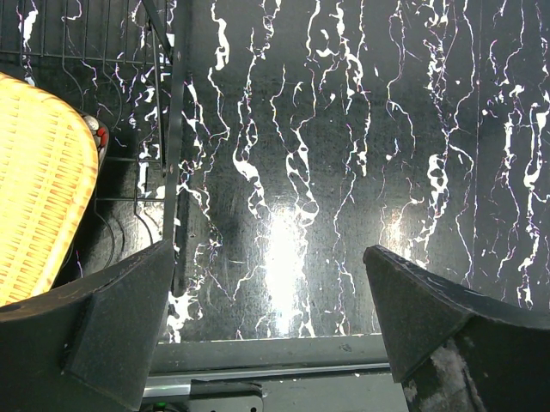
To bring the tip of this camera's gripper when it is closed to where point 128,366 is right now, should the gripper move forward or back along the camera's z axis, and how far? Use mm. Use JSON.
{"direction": "back", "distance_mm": 50}

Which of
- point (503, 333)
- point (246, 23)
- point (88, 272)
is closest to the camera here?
point (503, 333)

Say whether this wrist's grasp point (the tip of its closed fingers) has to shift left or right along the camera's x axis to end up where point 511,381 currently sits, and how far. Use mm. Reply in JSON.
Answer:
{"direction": "right", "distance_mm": 47}

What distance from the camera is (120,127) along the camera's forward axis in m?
0.32

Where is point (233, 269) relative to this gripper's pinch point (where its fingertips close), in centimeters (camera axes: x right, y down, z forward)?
(-4.2, 4.2, 19.1)

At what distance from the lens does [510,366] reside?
0.06 metres

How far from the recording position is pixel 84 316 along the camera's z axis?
0.07m

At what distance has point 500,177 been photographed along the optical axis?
39.6cm

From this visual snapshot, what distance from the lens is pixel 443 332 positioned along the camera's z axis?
0.282ft

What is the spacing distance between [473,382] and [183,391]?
0.32 metres

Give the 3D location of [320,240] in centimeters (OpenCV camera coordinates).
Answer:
(4.6, 3.4, 35.6)

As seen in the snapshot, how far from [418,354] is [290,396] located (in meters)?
0.29

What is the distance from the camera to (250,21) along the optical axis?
13.46 inches

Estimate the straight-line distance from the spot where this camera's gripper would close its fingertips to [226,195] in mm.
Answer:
198

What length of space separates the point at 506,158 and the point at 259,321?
346 millimetres

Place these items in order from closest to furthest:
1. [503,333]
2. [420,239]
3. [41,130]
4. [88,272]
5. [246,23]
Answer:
[503,333] < [41,130] < [88,272] < [246,23] < [420,239]

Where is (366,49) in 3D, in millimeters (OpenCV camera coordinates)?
(99, -176, 365)

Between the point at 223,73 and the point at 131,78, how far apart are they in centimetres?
8.9

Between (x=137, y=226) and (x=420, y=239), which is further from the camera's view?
(x=420, y=239)

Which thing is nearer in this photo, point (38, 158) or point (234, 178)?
point (38, 158)

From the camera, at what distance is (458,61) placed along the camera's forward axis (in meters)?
0.39

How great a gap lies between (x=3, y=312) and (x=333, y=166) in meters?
0.32

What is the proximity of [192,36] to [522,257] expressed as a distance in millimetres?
452

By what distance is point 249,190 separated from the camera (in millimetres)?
342

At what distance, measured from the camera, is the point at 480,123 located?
1.282 feet

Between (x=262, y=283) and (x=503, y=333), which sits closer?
(x=503, y=333)

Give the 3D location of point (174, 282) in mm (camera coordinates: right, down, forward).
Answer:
(-101, 73, 330)
